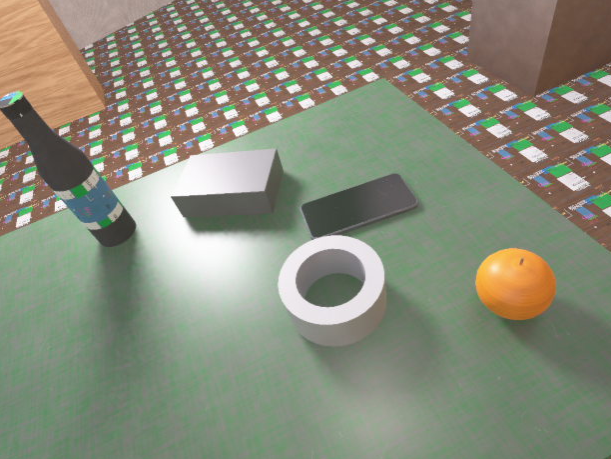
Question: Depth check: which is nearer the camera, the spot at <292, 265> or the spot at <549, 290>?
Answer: Closer: the spot at <549, 290>

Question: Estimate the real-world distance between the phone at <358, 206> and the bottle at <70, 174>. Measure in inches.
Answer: 14.7 inches

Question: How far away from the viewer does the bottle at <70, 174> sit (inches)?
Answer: Close to 20.3 inches.

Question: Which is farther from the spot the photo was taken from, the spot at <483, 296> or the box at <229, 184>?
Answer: The box at <229, 184>.

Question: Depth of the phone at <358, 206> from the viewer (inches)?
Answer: Close to 21.8 inches.

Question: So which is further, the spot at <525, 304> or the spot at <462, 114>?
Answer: I think the spot at <462, 114>.

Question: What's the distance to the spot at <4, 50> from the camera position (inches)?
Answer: Close to 81.0 inches.

